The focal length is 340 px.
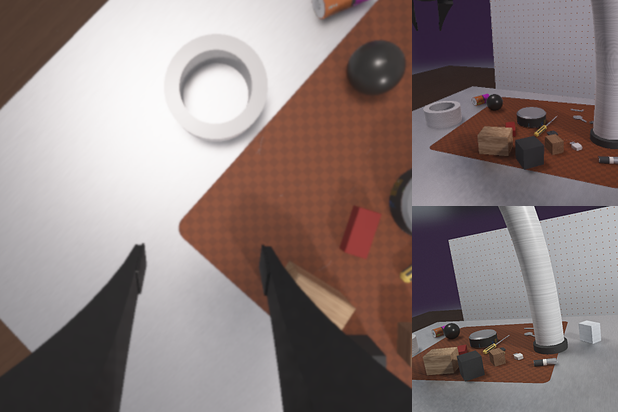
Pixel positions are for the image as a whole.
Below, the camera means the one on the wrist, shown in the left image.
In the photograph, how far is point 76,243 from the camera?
0.420 m

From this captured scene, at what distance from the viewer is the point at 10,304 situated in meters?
0.432

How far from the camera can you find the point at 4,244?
1.387 feet

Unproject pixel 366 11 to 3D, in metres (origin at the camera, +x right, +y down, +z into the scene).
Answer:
(0.182, -0.222, 0.376)

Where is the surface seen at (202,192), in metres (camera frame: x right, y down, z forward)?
(-0.005, -0.017, 0.408)

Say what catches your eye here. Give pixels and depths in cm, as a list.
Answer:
- ball (375, 67): 33.2 cm
- block (360, 232): 39.0 cm

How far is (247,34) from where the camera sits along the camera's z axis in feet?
1.255

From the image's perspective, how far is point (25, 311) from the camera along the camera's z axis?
17.04 inches

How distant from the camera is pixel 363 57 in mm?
338

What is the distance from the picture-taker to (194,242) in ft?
1.363

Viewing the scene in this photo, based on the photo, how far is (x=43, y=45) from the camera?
117.8cm
